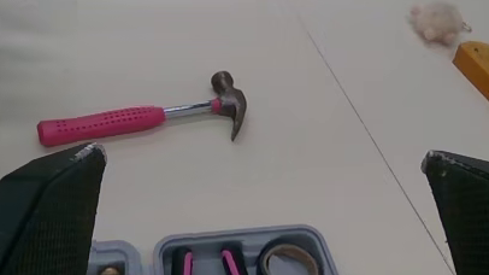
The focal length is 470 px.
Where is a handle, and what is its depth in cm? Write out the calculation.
Position in the image: (130, 120)
Opposite edges: (39, 135), (164, 115)
Size in pixels = sqrt((164 - 39)^2 + (135 - 115)^2) = 127 px
Physical size: about 9.6 cm
Distance from the camera = focal length * physical size / size in pixels = 470 * 9.6 / 127 = 35.5 cm
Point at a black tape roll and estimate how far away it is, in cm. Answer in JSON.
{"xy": [283, 249], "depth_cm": 31.6}
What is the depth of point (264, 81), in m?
0.457
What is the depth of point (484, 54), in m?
0.523
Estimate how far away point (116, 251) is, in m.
0.292
